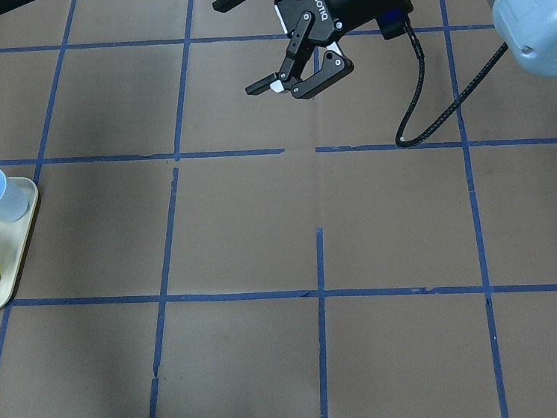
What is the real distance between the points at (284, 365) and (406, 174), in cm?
35.2
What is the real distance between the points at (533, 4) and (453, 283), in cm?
53.8
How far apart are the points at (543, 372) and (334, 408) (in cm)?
29.4
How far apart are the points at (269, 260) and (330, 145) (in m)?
0.22
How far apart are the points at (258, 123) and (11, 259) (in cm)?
45.1
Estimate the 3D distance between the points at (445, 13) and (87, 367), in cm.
85.0
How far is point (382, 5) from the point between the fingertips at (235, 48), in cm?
15.7
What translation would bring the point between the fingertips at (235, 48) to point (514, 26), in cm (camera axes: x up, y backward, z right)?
-2.2, 17.7, 20.9
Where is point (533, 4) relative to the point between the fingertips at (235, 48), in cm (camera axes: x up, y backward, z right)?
-1.2, 19.1, 21.5
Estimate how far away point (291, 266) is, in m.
0.80
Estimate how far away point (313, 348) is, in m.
0.76
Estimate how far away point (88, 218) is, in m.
0.86
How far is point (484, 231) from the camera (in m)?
0.81
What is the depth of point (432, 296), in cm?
77.4
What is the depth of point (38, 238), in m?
0.84
